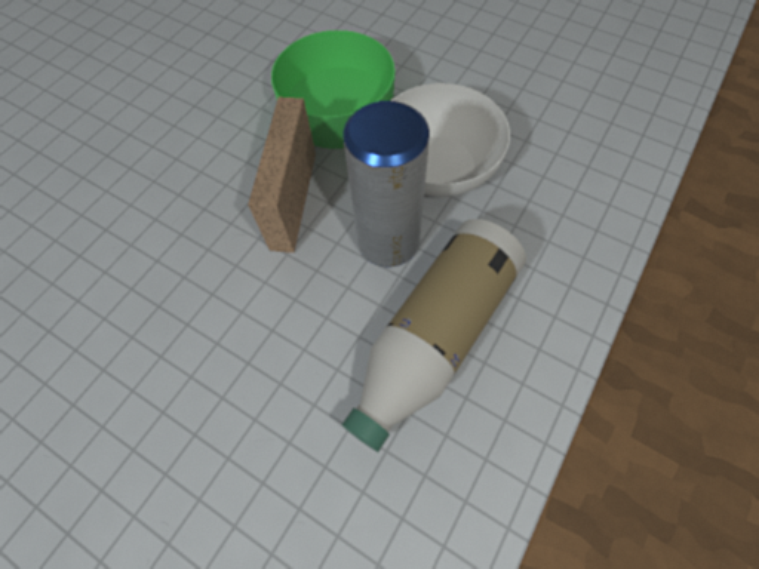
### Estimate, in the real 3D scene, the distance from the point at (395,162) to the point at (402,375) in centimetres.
13.2

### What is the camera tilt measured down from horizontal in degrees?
64

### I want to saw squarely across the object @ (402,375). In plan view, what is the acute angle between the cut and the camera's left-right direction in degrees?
38

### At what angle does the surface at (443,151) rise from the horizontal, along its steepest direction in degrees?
0

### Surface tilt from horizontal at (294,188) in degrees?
90

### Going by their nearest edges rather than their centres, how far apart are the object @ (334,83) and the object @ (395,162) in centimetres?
8.0

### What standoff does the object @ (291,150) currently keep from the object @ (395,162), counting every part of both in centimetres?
5.2

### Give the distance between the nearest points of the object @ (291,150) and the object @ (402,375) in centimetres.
11.0

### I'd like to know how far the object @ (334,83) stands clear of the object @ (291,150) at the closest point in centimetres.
0.4

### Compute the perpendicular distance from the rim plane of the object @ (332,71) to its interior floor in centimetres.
3.8

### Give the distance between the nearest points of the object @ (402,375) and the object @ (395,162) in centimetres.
2.3

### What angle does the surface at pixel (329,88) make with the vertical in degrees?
90

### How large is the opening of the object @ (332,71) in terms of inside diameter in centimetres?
11.1

